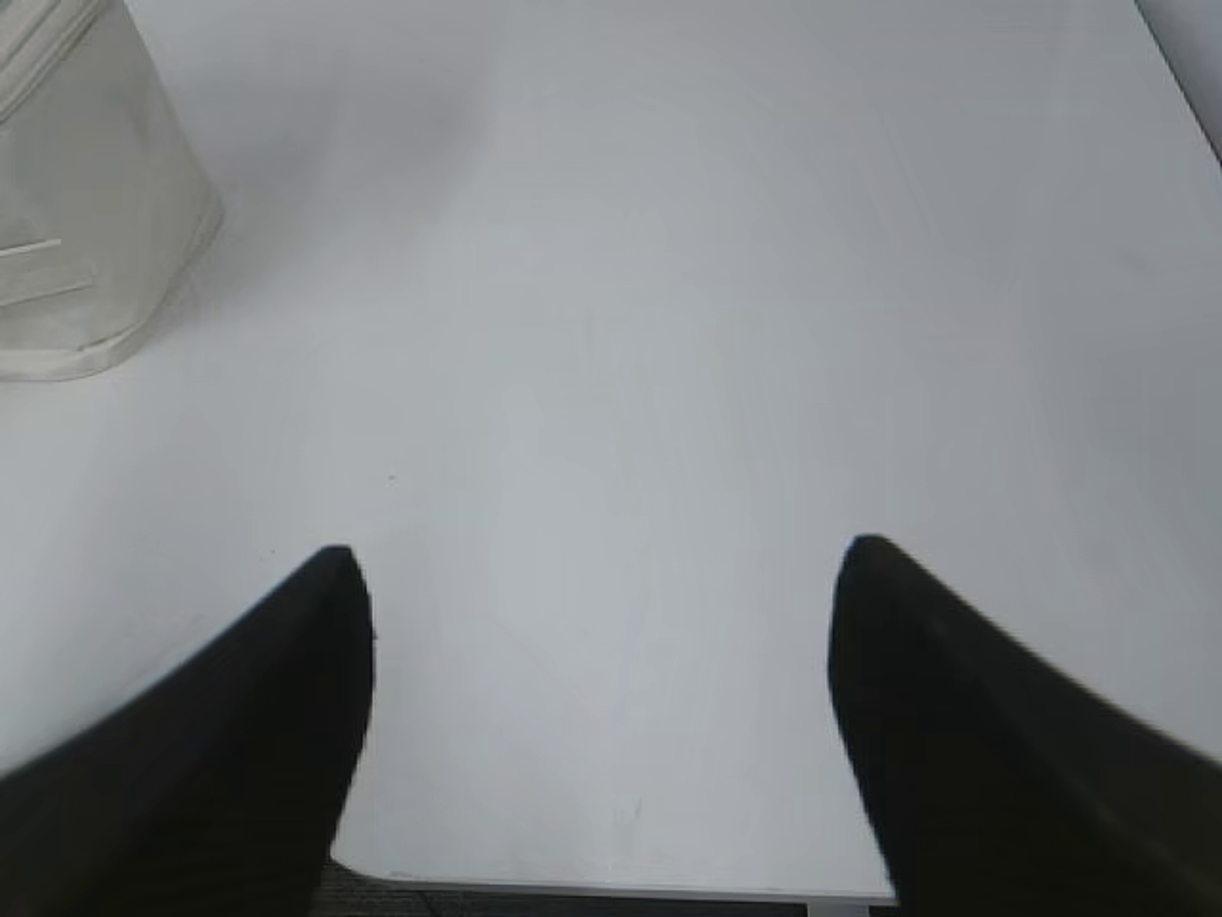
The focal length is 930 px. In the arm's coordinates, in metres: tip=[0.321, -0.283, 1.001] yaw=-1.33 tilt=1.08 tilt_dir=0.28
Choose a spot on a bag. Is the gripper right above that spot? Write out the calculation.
Bag: pixel (86, 211)
Spot straight below the gripper: (645, 889)
Error right in the picture ≈ -0.179 m
Error up in the picture ≈ 0.202 m
Picture right, in the arm's axes = (cos(yaw), sin(yaw)) = (cos(-1.33), sin(-1.33)) = (0.238, -0.971)
Picture up, in the arm's axes = (-sin(yaw), cos(yaw)) = (0.971, 0.238)
Move = error right · picture right + error up · picture up = -0.179 · (0.238, -0.971) + 0.202 · (0.971, 0.238) = (0.154, 0.222) m
Target = tip + move = (0.321, -0.283) + (0.154, 0.222) = (0.475, -0.061) m
Distance to move = √(0.154² + 0.222²) = 0.270 m
Lined up (within 0.02 m)? 0.270 ≥ 0.02, so no
